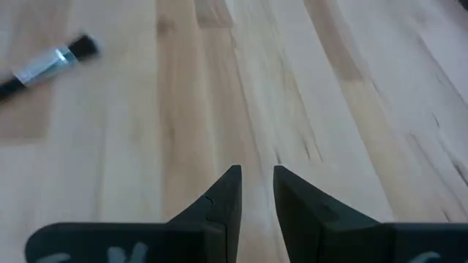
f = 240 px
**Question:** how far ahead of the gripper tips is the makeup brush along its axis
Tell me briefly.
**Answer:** Approx. 12.8 centimetres.

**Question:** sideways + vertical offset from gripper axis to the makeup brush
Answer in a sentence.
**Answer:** I'd say 16.7 centimetres to the left and 4.5 centimetres up.

